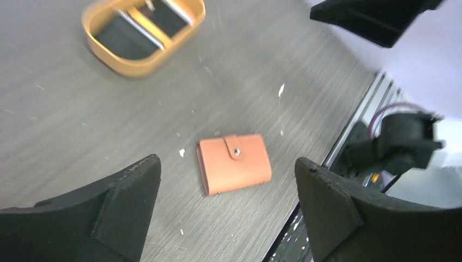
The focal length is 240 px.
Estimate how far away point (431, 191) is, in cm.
53.7
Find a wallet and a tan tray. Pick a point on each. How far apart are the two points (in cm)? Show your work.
Wallet: pixel (235, 165), depth ~ 34.6 cm
Tan tray: pixel (100, 12), depth ~ 32.8 cm
Difference across the image ~ 28.8 cm
Depth difference = 34.6 - 32.8 = 1.8 cm
Total distance = sqrt(difference across the image**2 + depth difference**2) = sqrt(28.8**2 + 1.8**2) = 28.9 cm
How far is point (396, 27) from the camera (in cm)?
19.5
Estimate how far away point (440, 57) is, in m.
0.53
